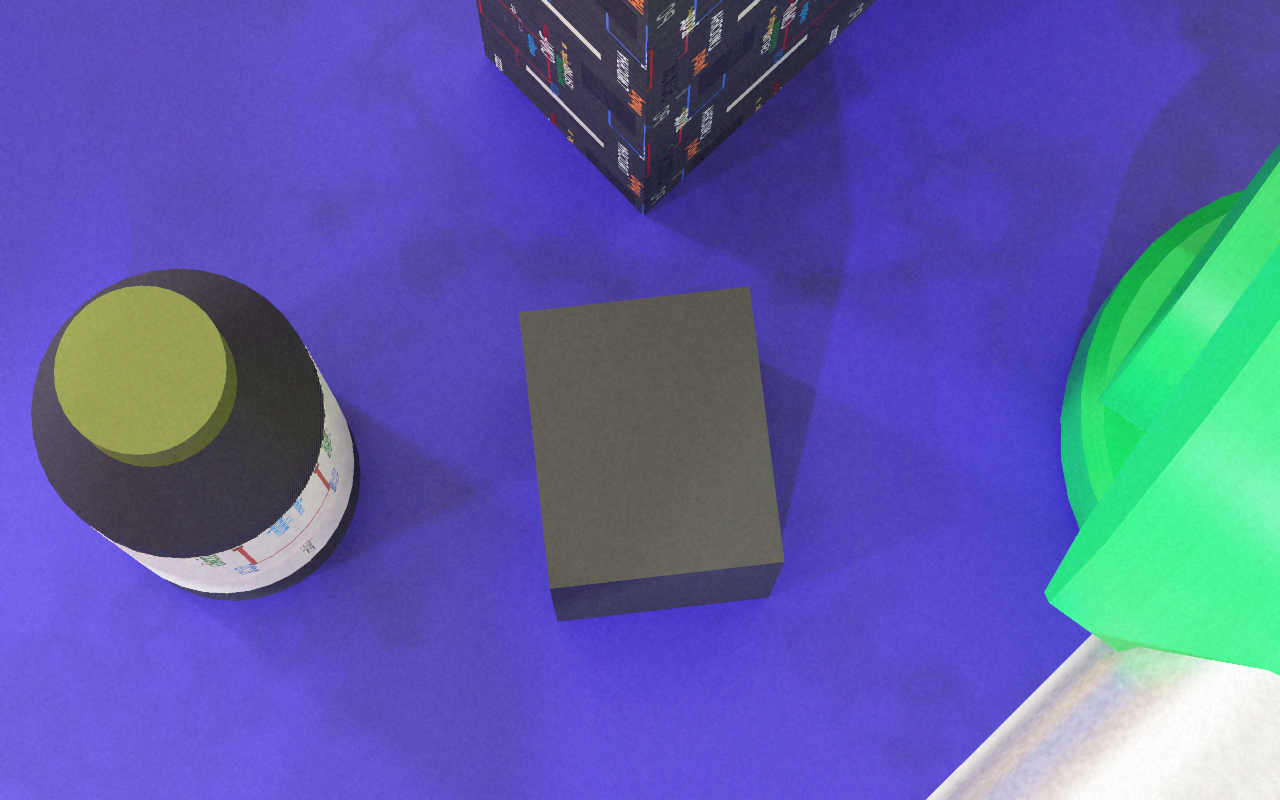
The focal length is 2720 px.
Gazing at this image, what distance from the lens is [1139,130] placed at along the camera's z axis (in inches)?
23.85

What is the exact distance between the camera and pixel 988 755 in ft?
0.87

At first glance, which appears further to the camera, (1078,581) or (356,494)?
(356,494)

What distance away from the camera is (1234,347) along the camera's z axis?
0.26 m

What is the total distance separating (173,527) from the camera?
499mm

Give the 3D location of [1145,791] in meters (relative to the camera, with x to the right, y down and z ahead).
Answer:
(0.045, 0.035, 0.244)

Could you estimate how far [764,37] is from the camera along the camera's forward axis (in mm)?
552

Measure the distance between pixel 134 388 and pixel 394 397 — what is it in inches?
4.96

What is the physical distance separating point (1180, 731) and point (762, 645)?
340 mm

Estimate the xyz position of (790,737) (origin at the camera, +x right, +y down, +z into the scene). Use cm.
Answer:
(3.2, 7.2, 58.0)

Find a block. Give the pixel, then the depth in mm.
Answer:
(652, 453), 531 mm

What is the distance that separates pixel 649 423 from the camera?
532 mm

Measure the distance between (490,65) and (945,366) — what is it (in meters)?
0.12

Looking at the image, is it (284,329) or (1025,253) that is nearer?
(284,329)

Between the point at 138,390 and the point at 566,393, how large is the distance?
0.310 ft

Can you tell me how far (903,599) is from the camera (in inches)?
23.07

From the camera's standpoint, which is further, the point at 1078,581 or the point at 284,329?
the point at 284,329

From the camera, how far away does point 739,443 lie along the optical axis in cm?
53.1
